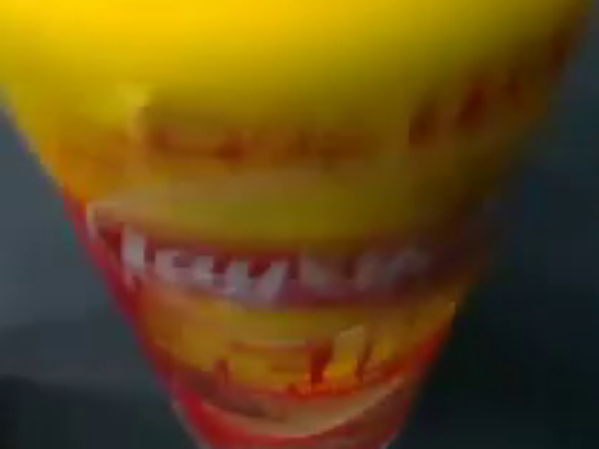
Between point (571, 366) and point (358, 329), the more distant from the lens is point (571, 366).
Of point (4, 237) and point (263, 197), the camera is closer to point (263, 197).
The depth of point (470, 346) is 25.8 cm.
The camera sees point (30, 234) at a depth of 27.0 cm.
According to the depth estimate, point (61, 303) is 26.2 cm from the camera.
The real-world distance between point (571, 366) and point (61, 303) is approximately 13.5 cm.
